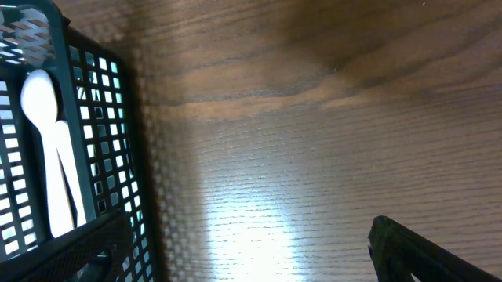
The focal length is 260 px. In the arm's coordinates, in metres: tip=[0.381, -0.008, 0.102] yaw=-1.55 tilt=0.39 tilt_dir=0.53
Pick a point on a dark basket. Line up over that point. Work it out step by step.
Dark basket: at (44, 45)
Where the gripper would land: (277, 170)
Gap right in the image ≈ -0.175 m
Gap up in the image ≈ 0.098 m
Image right, in the arm's axes = (cos(yaw), sin(yaw)) = (cos(-1.55), sin(-1.55)) = (0.021, -1.000)
Image up, in the arm's axes = (-sin(yaw), cos(yaw)) = (1.000, 0.021)
Move = gap right × image right + gap up × image up = -0.175 × (0.021, -1.000) + 0.098 × (1.000, 0.021) = (0.094, 0.177) m
Target = tip + move = (0.381, -0.008) + (0.094, 0.177) = (0.475, 0.169) m
Distance to move = √(0.094² + 0.177²) = 0.200 m
Lined up before the move (within 0.02 m)? 0.200 ≥ 0.02, so no
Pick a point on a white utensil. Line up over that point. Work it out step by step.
White utensil: at (39, 103)
Where the gripper would land: (277, 170)
Gap right in the image ≈ -0.212 m
Gap up in the image ≈ 0.055 m
Image right, in the arm's axes = (cos(yaw), sin(yaw)) = (cos(-1.55), sin(-1.55)) = (0.021, -1.000)
Image up, in the arm's axes = (-sin(yaw), cos(yaw)) = (1.000, 0.021)
Move = gap right × image right + gap up × image up = -0.212 × (0.021, -1.000) + 0.055 × (1.000, 0.021) = (0.051, 0.213) m
Target = tip + move = (0.381, -0.008) + (0.051, 0.213) = (0.432, 0.205) m
Distance to move = √(0.051² + 0.213²) = 0.219 m
Lined up before the move (within 0.02 m)? 0.219 ≥ 0.02, so no
